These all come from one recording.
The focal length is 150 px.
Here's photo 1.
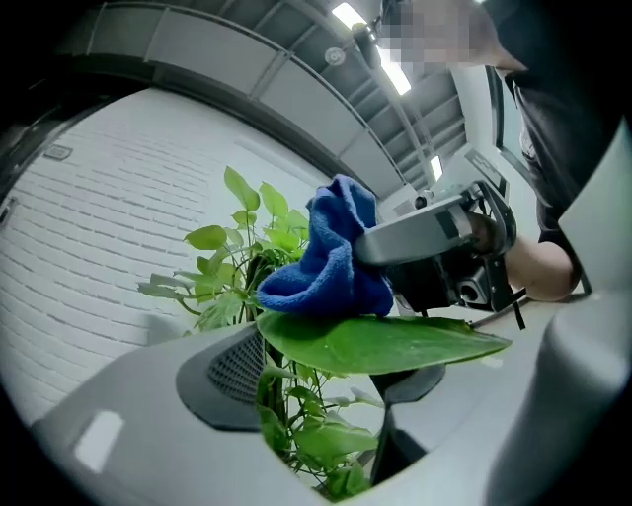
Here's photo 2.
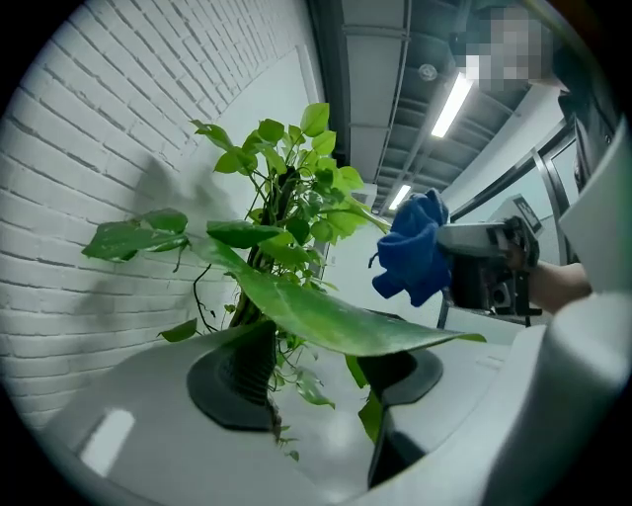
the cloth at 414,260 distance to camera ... 5 in
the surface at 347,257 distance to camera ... 162 in
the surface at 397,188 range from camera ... 124 in
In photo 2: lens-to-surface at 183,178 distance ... 16 in
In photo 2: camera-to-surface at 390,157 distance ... 96 in
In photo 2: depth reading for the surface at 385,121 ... 58 in
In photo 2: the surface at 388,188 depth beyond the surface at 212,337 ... 131 in
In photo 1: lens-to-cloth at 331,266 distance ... 3 in
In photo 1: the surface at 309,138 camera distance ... 68 in
